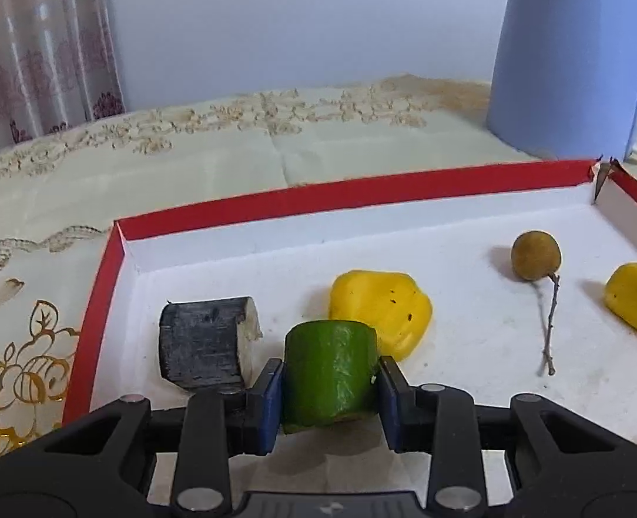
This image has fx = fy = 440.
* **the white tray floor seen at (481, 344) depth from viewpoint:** 18.5 centimetres.
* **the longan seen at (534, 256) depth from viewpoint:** 20.5 centimetres.
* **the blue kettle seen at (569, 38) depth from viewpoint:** 28.5 centimetres.
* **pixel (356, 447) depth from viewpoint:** 15.0 centimetres.
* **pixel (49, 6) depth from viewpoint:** 79.9 centimetres.
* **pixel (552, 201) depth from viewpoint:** 26.3 centimetres.
